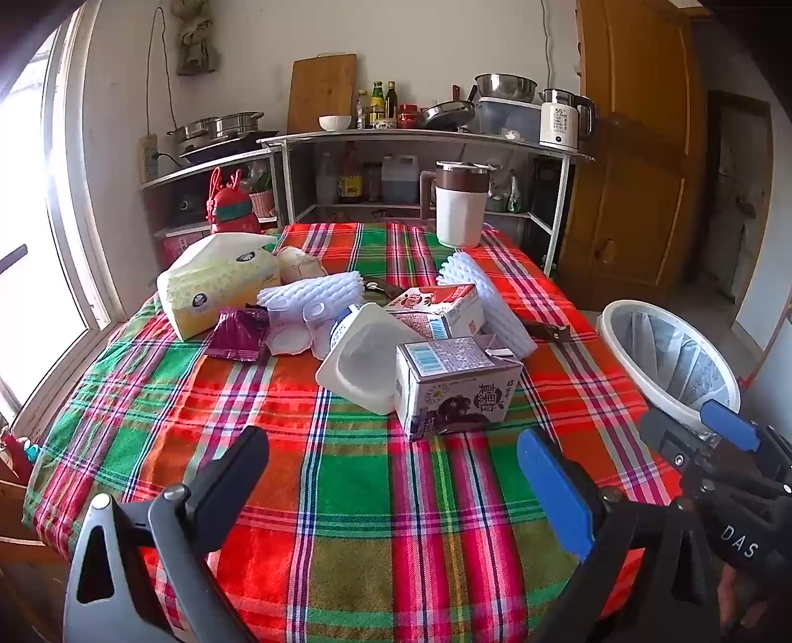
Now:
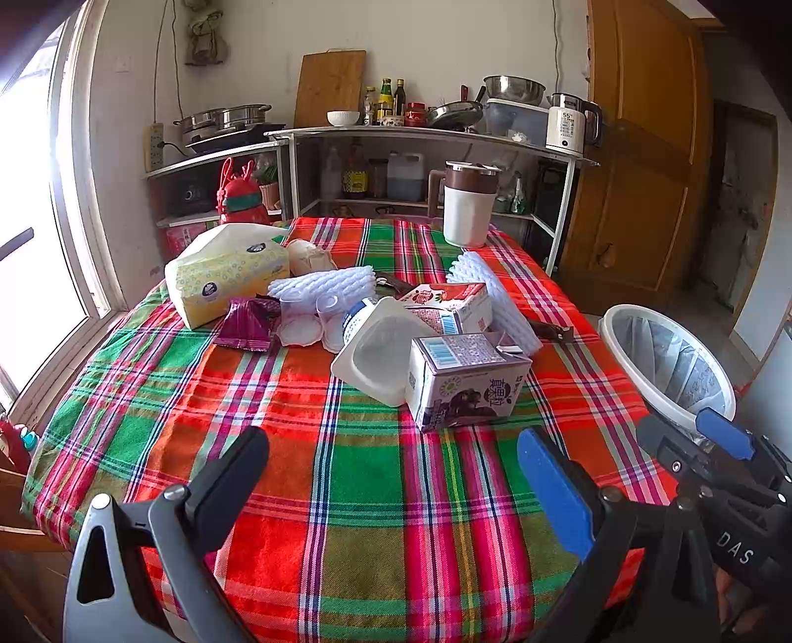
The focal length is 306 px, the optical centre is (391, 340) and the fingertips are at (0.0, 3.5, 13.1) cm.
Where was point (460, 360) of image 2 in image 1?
[446, 366]
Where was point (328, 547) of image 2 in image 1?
[316, 558]
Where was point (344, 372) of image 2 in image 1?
[329, 381]
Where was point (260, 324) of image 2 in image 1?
[249, 334]
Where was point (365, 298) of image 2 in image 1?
[351, 304]
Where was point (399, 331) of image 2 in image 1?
[386, 337]
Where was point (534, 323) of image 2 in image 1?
[529, 323]
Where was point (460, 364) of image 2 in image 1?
[445, 371]
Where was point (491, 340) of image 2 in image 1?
[480, 343]
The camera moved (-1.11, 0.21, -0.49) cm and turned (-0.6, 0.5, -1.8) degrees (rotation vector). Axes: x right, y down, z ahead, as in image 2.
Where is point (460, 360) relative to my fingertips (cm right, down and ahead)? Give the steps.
In image 1: (446, 366)
Lens distortion: small
Corrected for the turn = (446, 366) rotated by (0.6, -0.5, 1.8) degrees = (442, 364)
Disparity in x = 442 − 460 = -18 px
Pixels from centre = 442 − 391 = 51 px
Depth = (focal length × move right − pixels from centre × move ahead) ÷ disparity = (306 × (-1.11) − 51 × (-0.49)) ÷ (-18) = (-339.66 − (-24.99)) ÷ (-18) = -314.67 ÷ (-18) = 17.5 cm
Right of the camera = (x − centre x) × depth ÷ focal length = (460 − 391) × 17.5 ÷ 306 = 3.9 cm
Down from the camera = (y − centre y) × depth ÷ focal length = (360 − 340) × 17.5 ÷ 306 = 1.1 cm
From the fingertips = (right, down, depth) − fingertips = (3.9, 1.1, 17.5) − (0.0, 3.5, 13.1) = (3.9, -2.4, 4.4) cm
Between the fingers? no
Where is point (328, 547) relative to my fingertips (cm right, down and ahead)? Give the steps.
In image 1: (316, 558)
Lens distortion: too large to triangulate
Estimated depth ≈ 13.1 cm
Right of the camera ≈ -3.3 cm
Down from the camera ≈ 10.9 cm
From the fingertips = (right, down, depth) − fingertips = (-3.3, 10.9, 13.1) − (0.0, 3.5, 13.1) = (-3.3, 7.4, 0.0) cm
Between the fingers? no
